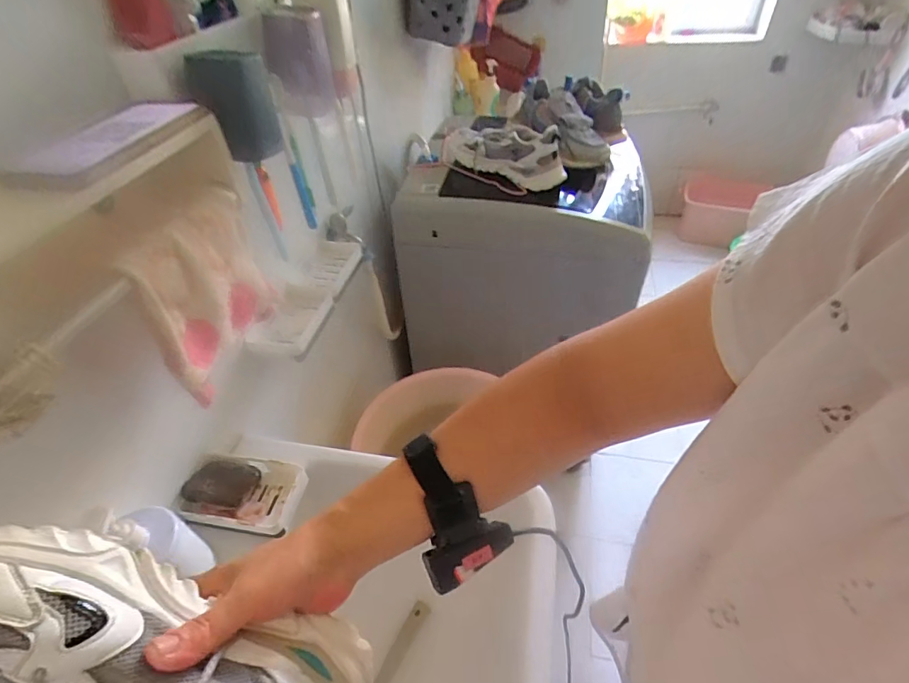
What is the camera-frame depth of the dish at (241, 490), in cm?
58.1
